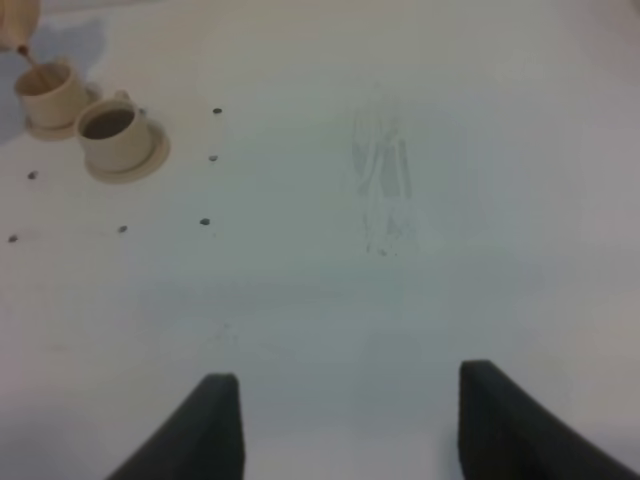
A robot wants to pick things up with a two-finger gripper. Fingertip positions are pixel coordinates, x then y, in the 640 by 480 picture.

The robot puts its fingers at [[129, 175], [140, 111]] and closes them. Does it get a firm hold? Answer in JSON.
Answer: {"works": true}

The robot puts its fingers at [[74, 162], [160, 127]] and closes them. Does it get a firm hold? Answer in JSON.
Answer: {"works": true}

